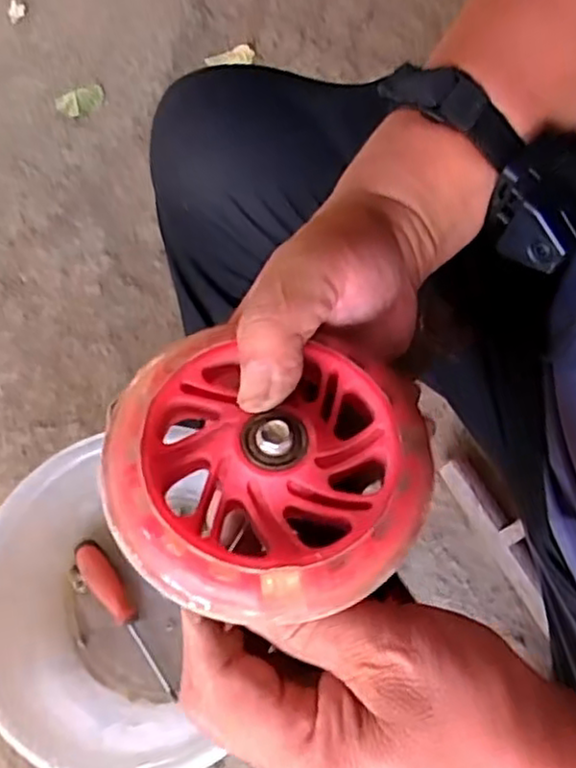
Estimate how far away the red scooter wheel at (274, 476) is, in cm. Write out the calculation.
Endpoints: (101, 476), (434, 476)
Actual span: about 11.2 cm
Span in pixels = 434 - 101 = 333 px
Focal length: about 680 px
Depth = focal length * actual span / span in pixels = 680 * 11.2 / 333 = 22.9 cm
